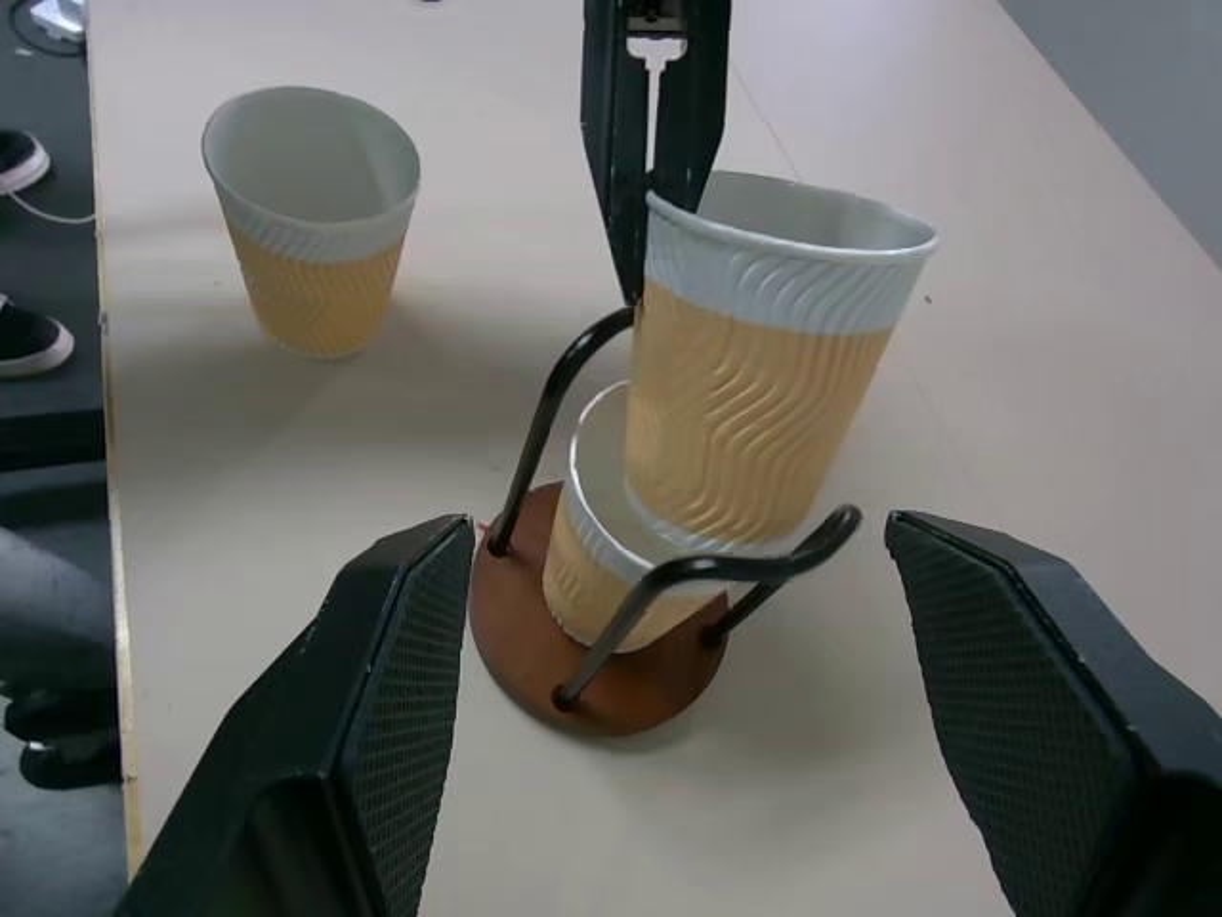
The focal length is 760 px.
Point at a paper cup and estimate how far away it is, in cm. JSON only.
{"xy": [316, 172], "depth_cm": 30.3}
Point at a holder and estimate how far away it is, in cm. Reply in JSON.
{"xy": [583, 688], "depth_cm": 26.3}
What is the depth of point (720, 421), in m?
0.180
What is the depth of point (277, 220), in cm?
25.1
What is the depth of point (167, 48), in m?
0.391
